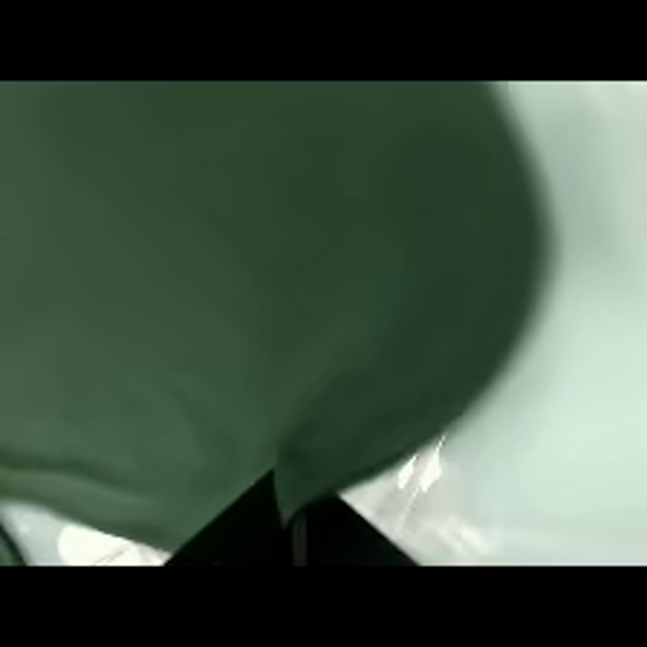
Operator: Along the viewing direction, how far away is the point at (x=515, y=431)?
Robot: 19.6cm.
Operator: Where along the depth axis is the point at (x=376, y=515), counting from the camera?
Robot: 24.5cm.
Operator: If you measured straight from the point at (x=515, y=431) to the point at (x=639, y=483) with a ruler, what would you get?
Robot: 3.4cm.
